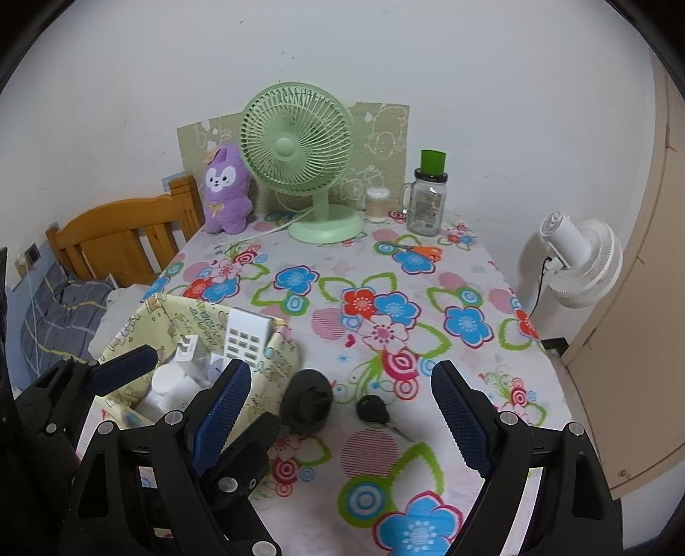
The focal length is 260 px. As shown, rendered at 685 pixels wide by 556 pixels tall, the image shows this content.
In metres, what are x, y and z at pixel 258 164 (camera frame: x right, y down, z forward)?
(-0.145, -0.226, 0.411)

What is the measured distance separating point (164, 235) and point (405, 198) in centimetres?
71.7

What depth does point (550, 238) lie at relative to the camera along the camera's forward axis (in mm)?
519

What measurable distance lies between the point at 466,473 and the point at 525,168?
737 millimetres

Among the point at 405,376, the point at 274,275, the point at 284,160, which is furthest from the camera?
the point at 274,275

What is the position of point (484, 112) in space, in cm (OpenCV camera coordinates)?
(35.3, -44.3, 46.1)

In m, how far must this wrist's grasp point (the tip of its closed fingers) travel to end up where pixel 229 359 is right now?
0.153

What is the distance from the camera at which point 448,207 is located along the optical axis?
64.4 centimetres

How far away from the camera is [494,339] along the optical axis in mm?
328

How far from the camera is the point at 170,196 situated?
590mm

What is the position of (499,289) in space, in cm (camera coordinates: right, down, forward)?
(28.5, -0.6, 41.1)

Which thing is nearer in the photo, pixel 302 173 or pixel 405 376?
pixel 405 376

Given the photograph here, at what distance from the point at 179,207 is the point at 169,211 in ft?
0.160

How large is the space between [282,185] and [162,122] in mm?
462

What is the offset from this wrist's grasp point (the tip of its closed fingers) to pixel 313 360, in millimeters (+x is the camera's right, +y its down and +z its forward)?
(-35, 48, 189)

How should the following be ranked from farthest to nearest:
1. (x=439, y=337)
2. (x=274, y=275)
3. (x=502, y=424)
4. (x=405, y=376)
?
(x=274, y=275), (x=439, y=337), (x=405, y=376), (x=502, y=424)

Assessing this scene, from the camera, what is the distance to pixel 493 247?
712mm

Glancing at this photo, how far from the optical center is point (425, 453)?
0.732 feet

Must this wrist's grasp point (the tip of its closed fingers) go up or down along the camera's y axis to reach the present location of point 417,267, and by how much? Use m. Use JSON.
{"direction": "up", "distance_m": 0.083}

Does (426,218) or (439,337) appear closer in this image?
(439,337)

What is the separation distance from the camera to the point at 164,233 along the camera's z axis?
2.186ft

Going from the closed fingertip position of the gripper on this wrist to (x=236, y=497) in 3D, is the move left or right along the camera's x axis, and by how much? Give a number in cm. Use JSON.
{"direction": "left", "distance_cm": 3.5}

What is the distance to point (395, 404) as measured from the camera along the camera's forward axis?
10.60 inches

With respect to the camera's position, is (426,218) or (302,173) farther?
(426,218)

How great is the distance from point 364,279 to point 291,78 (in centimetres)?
48.9

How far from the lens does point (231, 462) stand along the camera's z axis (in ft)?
0.252

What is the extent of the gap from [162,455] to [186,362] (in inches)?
9.63
